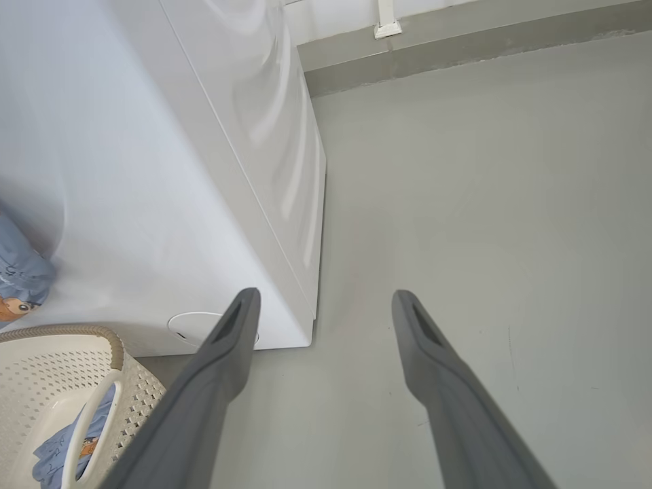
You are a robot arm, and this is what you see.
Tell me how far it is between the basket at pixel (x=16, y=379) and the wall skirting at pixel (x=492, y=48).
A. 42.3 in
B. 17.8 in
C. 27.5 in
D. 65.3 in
A.

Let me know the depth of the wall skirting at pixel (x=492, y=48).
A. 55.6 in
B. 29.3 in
B.

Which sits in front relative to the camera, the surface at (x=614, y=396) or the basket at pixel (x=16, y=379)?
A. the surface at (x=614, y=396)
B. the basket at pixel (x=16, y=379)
A.

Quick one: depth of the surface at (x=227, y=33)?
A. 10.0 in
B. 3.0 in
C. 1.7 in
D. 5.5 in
A.

